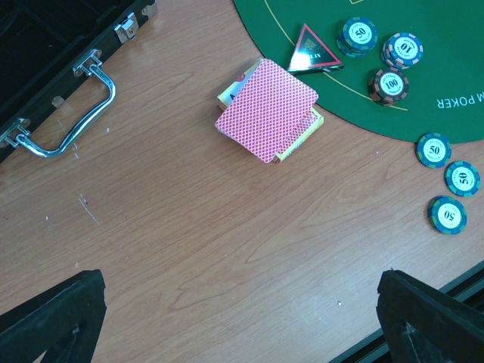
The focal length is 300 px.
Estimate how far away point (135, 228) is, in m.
0.290
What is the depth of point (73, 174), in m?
0.293
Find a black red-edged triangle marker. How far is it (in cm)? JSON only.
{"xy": [313, 56], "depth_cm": 32.2}
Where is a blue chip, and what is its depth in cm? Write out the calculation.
Position in the image: (463, 178)
Edges: (462, 161), (462, 196)
Size in the image = 196 - 161 = 35 px
Physical size ~ 3.9 cm
Distance from the camera = focal length * physical size / size in the image = 300 * 3.9 / 35 = 33.4 cm
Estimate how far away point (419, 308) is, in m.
0.073
